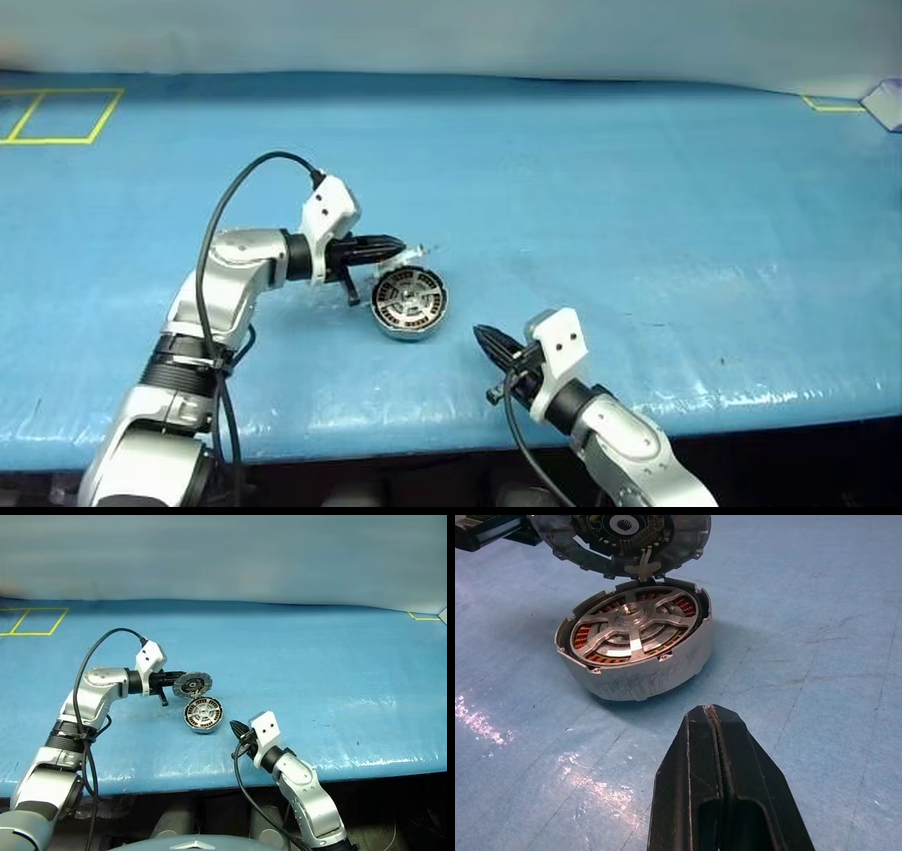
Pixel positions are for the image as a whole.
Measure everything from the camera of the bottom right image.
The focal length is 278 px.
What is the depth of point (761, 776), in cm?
6.5
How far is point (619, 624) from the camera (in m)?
0.177
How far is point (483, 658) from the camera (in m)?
0.239
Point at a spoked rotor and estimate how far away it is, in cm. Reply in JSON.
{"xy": [632, 620], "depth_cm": 17.6}
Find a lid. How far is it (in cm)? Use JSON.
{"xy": [622, 532], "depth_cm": 17.8}
